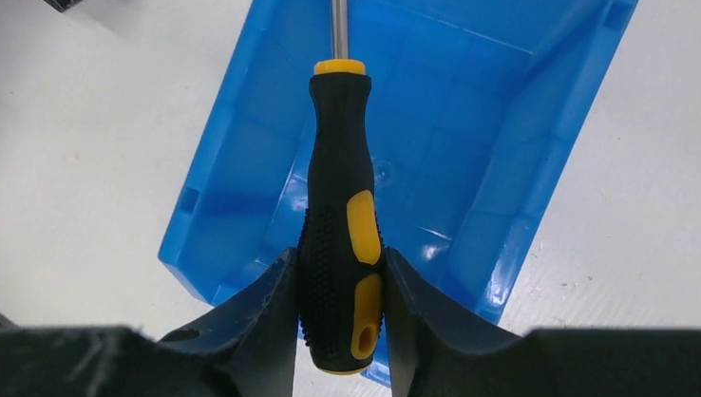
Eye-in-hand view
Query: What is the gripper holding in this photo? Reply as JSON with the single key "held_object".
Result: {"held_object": "screwdriver"}
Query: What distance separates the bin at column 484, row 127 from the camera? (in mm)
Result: ~272 mm
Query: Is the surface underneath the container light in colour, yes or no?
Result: Yes, it is.
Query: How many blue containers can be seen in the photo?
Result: One container
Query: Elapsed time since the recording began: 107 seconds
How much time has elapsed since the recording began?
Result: 107 seconds
